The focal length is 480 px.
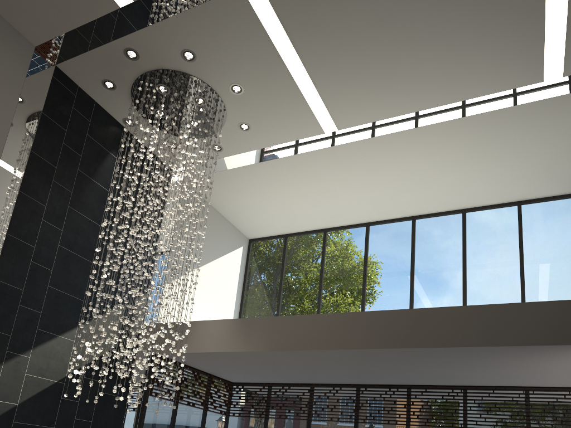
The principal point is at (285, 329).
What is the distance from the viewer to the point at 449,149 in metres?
6.96

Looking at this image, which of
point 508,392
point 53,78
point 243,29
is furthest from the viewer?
point 508,392

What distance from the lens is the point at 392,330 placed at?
232 inches

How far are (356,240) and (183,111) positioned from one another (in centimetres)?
428

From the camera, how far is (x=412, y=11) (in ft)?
16.3

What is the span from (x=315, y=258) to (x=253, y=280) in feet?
4.67

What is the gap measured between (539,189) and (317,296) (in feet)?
13.4

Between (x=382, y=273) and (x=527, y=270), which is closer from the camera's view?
(x=527, y=270)

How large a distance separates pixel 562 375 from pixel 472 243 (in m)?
2.86

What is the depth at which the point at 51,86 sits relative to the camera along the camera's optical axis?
6.10 metres

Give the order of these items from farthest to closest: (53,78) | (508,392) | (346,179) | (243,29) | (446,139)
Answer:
(346,179) → (508,392) → (446,139) → (53,78) → (243,29)

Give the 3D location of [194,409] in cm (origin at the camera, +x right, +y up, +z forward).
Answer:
(-159, -142, 845)

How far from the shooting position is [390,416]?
7.92 metres

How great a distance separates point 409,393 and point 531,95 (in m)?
4.49

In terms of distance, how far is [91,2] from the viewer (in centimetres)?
525

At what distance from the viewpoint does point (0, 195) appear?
215 inches

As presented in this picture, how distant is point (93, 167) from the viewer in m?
6.66

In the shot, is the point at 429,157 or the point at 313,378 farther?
the point at 313,378

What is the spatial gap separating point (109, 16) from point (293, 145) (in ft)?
9.45

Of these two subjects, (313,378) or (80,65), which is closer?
(80,65)

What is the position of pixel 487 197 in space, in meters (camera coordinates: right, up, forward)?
(3.36, 2.20, 8.00)

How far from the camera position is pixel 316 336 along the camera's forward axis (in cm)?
633

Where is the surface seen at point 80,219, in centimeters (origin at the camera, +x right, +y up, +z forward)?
(-274, 147, 643)
